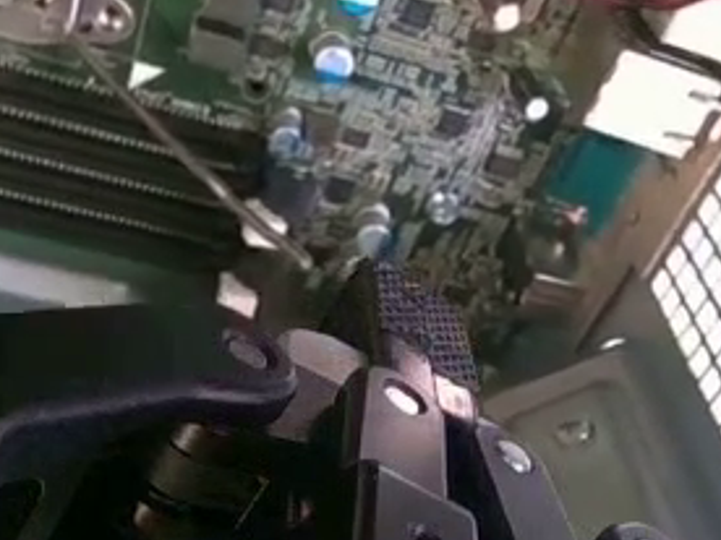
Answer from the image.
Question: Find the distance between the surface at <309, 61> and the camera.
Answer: Around 22.1 cm.

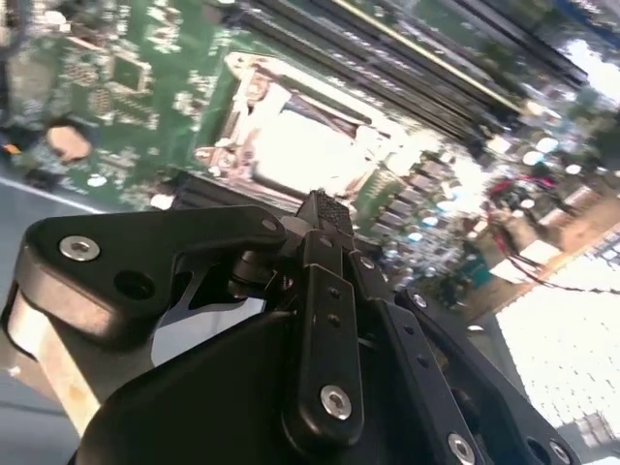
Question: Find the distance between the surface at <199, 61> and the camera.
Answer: Around 17.9 cm.

